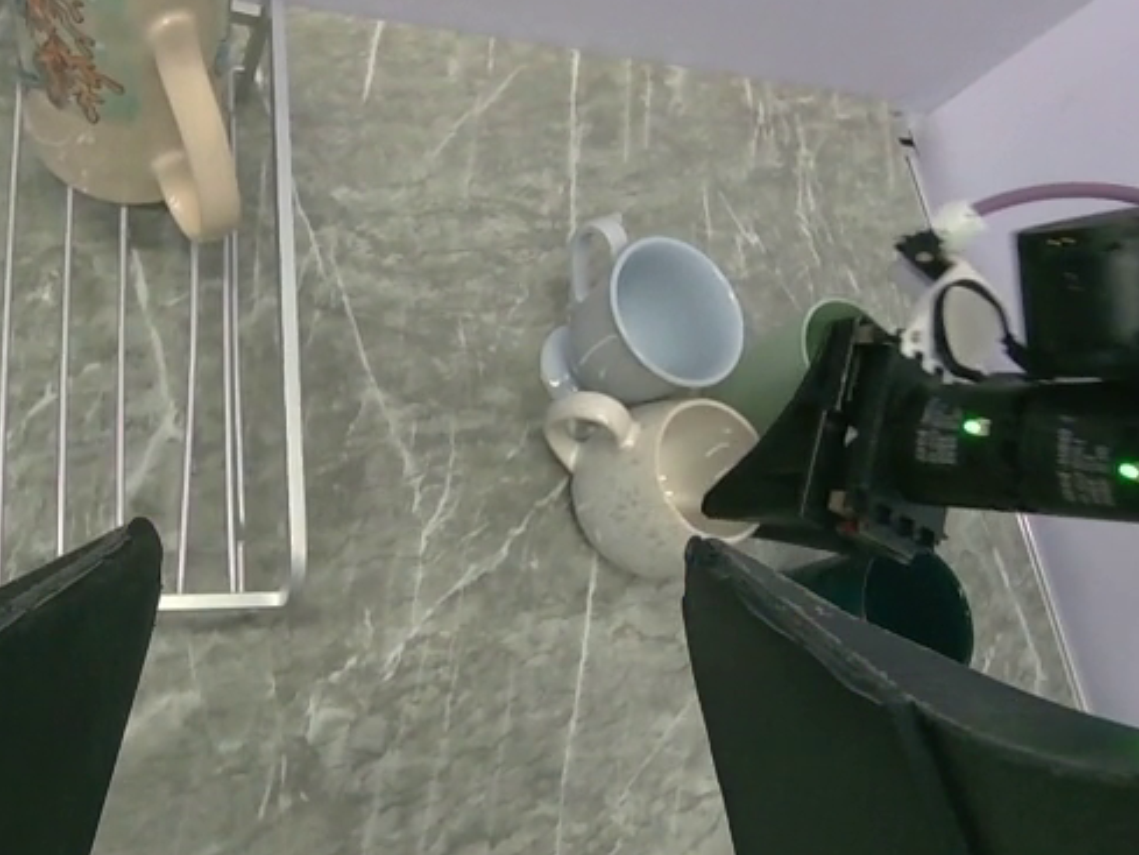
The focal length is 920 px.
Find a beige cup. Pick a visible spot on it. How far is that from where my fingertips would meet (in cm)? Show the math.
Where the fingertips would meet: at (419, 552), depth ≈ 14.9 cm
Beige cup: at (112, 19), depth ≈ 32.1 cm
Forward = object depth - fingertip depth = 32.1 - 14.9 = 17.2 cm
Right of the fingertips ≈ -11.6 cm
Down from the fingertips ≈ -16.8 cm
Distance = √(forward² + right² + down²) = √(17.2² + (-11.6)² + (-16.8)²) = 26.7 cm
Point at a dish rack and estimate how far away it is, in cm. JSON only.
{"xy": [289, 394], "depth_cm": 46.0}
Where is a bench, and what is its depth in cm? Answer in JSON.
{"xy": [460, 790], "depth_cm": 46.2}
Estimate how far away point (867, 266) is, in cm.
71.5
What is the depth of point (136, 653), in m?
0.14
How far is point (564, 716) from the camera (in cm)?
49.8
